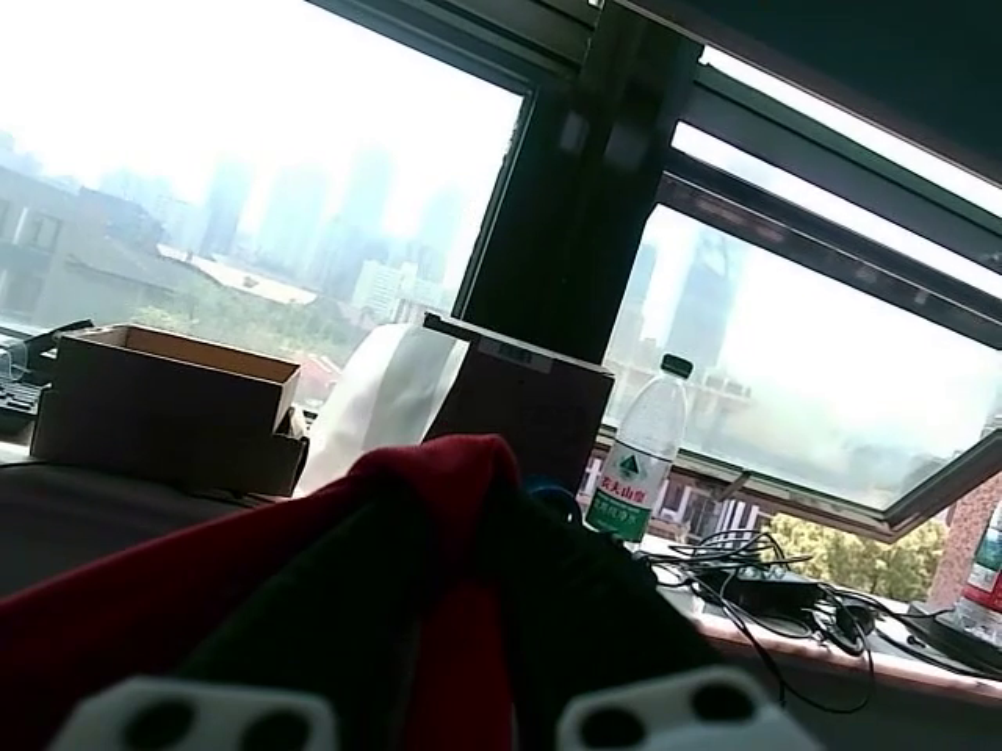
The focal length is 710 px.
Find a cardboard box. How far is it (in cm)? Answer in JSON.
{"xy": [165, 407], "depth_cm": 59.6}
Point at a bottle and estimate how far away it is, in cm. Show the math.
Position in the image: (637, 454)
Edge pixels: (615, 434), (673, 457)
Span in pixels = sqrt((673 - 615)**2 + (457 - 434)**2) = 62 px
Real span ~ 6.8 cm
Depth = focal length * real span / span in pixels = 710 * 6.8 / 62 = 77.9 cm
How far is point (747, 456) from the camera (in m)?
1.16
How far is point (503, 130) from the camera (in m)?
0.96
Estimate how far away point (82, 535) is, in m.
0.53
